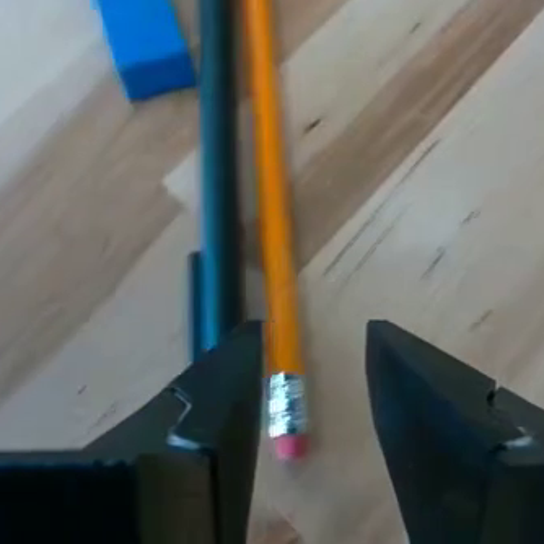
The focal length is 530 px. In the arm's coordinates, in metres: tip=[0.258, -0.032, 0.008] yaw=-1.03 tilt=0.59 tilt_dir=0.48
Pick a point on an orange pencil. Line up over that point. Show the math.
Orange pencil: pixel (289, 411)
Going straight down, the gripper lands at: (311, 354)
Gap right in the picture ≈ -0.006 m
Gap up in the picture ≈ -0.014 m
Picture right, in the arm's axes = (cos(yaw), sin(yaw)) = (cos(-1.03), sin(-1.03)) = (0.515, -0.857)
Picture up, in the arm's axes = (-sin(yaw), cos(yaw)) = (0.857, 0.515)
Move = gap right × picture right + gap up × picture up = -0.006 × (0.515, -0.857) + (-0.014) × (0.857, 0.515) = (-0.015, -0.002) m
Target = tip + move = (0.258, -0.032) + (-0.015, -0.002) = (0.243, -0.034) m
Length of the move = √((-0.015)² + (-0.002)²) = 0.015 m
Lined up before moving (within 0.02 m)? 0.015 < 0.02, so yes
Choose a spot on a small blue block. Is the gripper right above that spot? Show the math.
Small blue block: pixel (144, 31)
Going straight down, the gripper lands at: (311, 354)
Gap right in the picture ≈ -0.045 m
Gap up in the picture ≈ 0.086 m
Picture right, in the arm's axes = (cos(yaw), sin(yaw)) = (cos(-1.03), sin(-1.03)) = (0.515, -0.857)
Picture up, in the arm's axes = (-sin(yaw), cos(yaw)) = (0.857, 0.515)
Move = gap right × picture right + gap up × picture up = -0.045 × (0.515, -0.857) + 0.086 × (0.857, 0.515) = (0.051, 0.083) m
Target = tip + move = (0.258, -0.032) + (0.051, 0.083) = (0.309, 0.051) m
Length of the move = √(0.051² + 0.083²) = 0.097 m
Lined up (within 0.02 m)? 0.097 ≥ 0.02, so no
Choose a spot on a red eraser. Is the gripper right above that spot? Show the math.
Red eraser: pixel (292, 445)
Going straight down, the gripper lands at: (311, 354)
Gap right in the picture ≈ -0.005 m
Gap up in the picture ≈ -0.022 m
Picture right, in the arm's axes = (cos(yaw), sin(yaw)) = (cos(-1.03), sin(-1.03)) = (0.515, -0.857)
Picture up, in the arm's axes = (-sin(yaw), cos(yaw)) = (0.857, 0.515)
Move = gap right × picture right + gap up × picture up = -0.005 × (0.515, -0.857) + (-0.022) × (0.857, 0.515) = (-0.021, -0.007) m
Target = tip + move = (0.258, -0.032) + (-0.021, -0.007) = (0.237, -0.039) m
Length of the move = √((-0.021)² + (-0.007)²) = 0.022 m
Lined up (within 0.02 m)? 0.022 ≥ 0.02, so no
